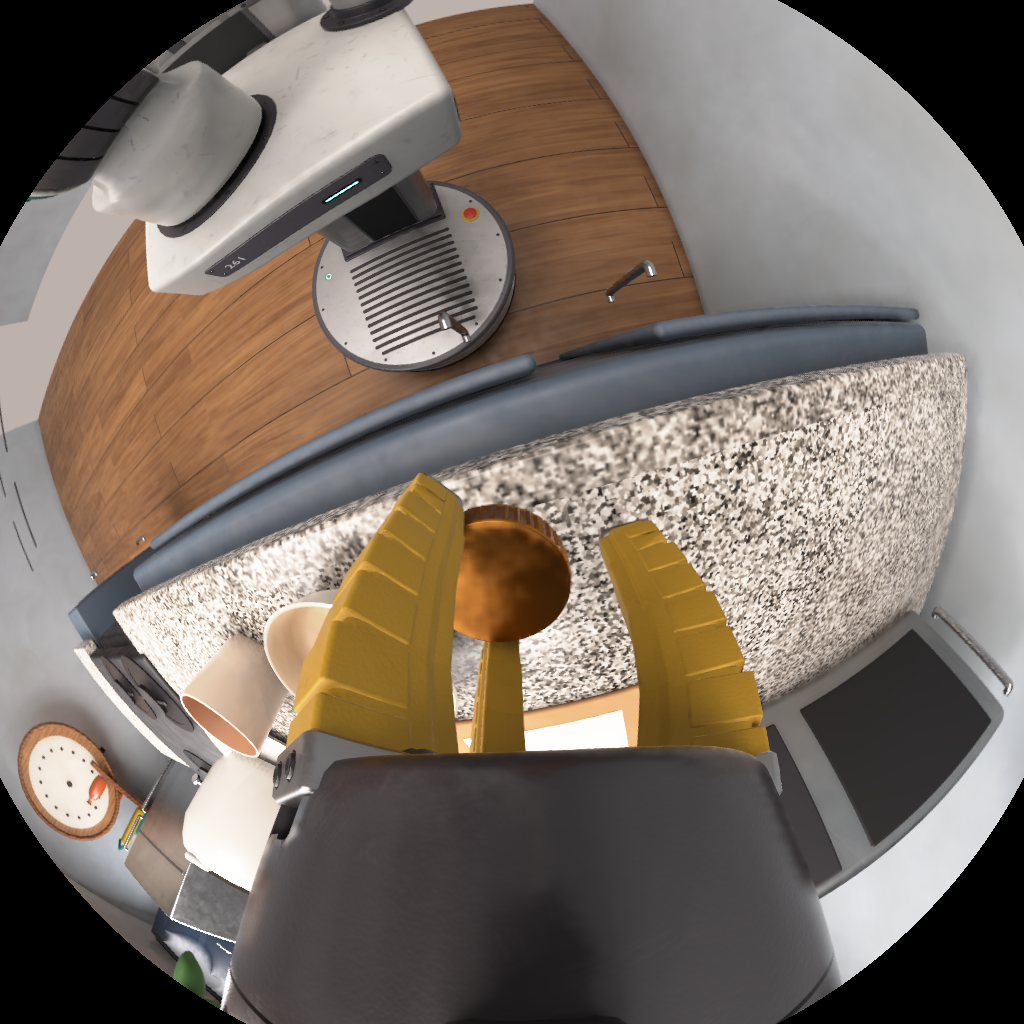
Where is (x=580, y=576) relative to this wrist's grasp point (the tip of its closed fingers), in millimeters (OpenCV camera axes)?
(47, 24, 120)

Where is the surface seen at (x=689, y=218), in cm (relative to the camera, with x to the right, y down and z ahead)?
(56.8, -93.9, 72.6)

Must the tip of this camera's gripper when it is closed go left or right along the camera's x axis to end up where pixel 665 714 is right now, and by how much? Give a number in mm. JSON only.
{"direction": "right", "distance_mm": 26}

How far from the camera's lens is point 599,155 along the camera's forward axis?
2.354ft

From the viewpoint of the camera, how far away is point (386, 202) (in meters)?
0.500

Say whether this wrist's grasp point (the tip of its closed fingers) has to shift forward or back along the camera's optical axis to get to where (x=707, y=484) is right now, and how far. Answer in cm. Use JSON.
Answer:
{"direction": "forward", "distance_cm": 9.0}

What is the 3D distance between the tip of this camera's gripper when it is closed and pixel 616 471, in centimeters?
12.0

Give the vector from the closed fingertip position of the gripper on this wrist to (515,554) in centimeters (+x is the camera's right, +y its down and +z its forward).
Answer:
(-0.2, -0.9, -1.0)

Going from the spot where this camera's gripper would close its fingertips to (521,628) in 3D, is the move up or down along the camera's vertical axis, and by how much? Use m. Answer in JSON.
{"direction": "down", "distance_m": 0.024}

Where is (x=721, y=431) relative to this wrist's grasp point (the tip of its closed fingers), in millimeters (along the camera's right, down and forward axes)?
(143, -80, 75)

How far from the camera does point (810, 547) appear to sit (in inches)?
9.67

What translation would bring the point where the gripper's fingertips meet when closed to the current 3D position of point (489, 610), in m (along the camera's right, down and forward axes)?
(-0.013, 0.015, 0.000)

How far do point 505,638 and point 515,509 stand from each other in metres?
0.055

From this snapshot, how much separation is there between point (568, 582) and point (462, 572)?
0.131 ft

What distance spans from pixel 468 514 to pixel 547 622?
0.178ft

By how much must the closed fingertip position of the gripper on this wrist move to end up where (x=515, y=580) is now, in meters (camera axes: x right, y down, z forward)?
(-0.002, 0.001, -0.006)

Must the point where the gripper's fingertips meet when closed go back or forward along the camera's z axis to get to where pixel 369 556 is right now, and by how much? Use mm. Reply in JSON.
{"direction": "back", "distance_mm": 68}

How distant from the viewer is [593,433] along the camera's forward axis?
21.6 cm

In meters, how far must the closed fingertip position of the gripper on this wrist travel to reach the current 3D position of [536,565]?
0.011

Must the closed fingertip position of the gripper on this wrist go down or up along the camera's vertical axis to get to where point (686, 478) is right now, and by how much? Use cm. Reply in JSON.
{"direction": "up", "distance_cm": 4.8}
